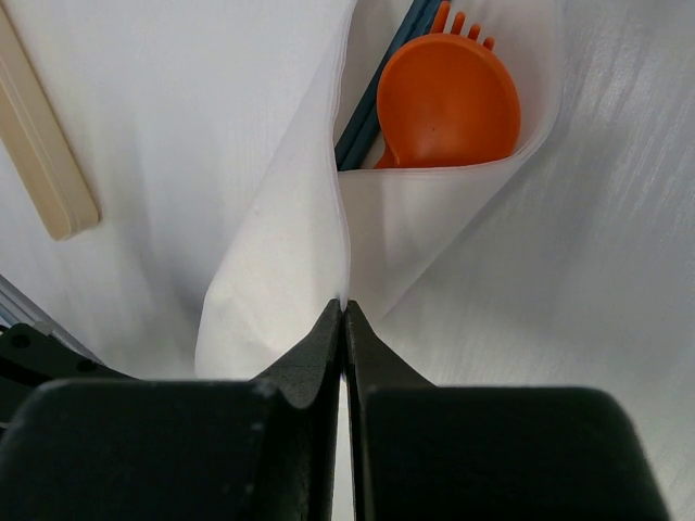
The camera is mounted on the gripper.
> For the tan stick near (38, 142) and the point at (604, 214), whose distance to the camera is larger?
tan stick near (38, 142)
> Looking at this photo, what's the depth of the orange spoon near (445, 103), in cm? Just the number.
10.9
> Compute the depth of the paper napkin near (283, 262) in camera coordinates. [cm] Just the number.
16.0
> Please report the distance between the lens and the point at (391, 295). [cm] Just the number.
15.9
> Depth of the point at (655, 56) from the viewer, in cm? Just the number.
9.8
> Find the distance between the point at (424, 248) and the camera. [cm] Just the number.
14.1
